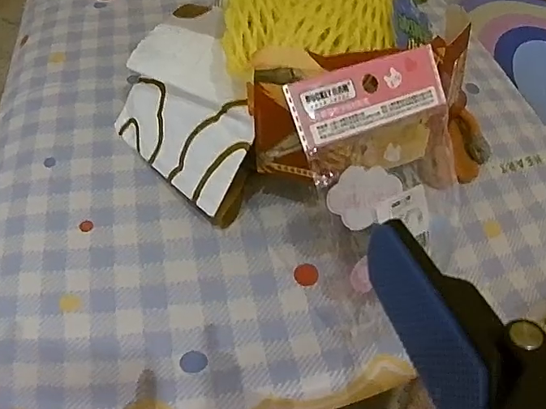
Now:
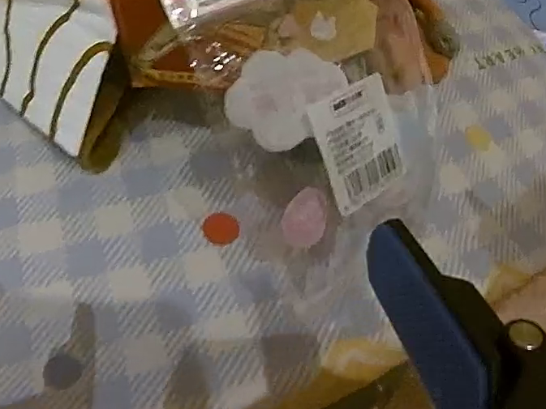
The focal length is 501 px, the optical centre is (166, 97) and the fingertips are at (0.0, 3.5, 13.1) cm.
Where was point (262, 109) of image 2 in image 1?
[349, 204]
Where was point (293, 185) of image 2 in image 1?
[357, 249]
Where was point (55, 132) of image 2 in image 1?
[197, 198]
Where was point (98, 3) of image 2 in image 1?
[243, 115]
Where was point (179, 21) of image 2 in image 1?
[307, 147]
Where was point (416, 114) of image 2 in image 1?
[446, 209]
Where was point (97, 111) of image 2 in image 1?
[231, 188]
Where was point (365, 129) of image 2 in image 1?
[410, 220]
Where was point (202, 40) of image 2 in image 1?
[319, 159]
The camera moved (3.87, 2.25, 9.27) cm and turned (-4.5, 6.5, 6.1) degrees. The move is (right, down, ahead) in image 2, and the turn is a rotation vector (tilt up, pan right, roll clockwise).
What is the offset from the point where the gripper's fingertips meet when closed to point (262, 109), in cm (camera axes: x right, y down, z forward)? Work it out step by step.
Same point in image 1: (349, 204)
Lens distortion: too large to triangulate
Estimated depth ~ 15.8 cm
Right of the camera = (x - centre x) * depth / focal length = (262 - 166) * 15.8 / 501 = 3.0 cm
Down from the camera = (y - centre y) * depth / focal length = (109 - 97) * 15.8 / 501 = 0.4 cm
From the fingertips = (right, down, depth) - fingertips = (3.0, 0.4, 15.8) - (0.0, 3.5, 13.1) = (3.0, -3.1, 2.7) cm
Between the fingers? no
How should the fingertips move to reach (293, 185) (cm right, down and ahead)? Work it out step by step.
Same point in image 1: (357, 249)
Lens distortion: too large to triangulate
Estimated depth ~ 16.4 cm
Right of the camera ~ 4.3 cm
Down from the camera ~ 3.0 cm
From the fingertips = (right, down, depth) - fingertips = (4.3, 3.0, 16.4) - (0.0, 3.5, 13.1) = (4.3, -0.5, 3.3) cm
Between the fingers? no
